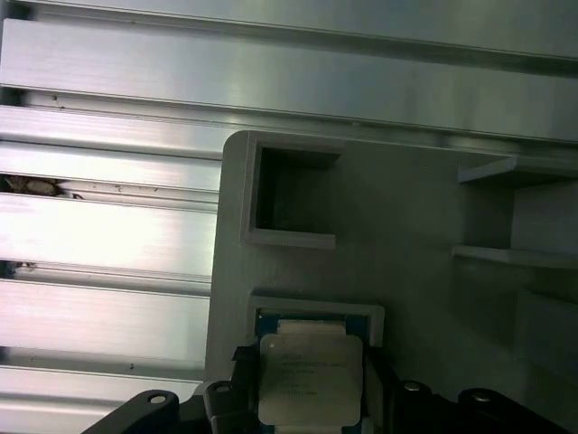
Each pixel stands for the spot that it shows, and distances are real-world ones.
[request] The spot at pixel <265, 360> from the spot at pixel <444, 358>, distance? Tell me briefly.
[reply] That's roughly 3.3 inches.
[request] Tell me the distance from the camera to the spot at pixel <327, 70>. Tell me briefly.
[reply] 6.5 inches from the camera.
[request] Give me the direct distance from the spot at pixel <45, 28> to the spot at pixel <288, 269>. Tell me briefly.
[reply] roughly 6.2 inches
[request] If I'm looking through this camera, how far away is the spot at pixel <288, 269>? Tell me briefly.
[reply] 6.3 inches, roughly.
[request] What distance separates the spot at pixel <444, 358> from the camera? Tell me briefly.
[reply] I'd estimate 6.4 inches.
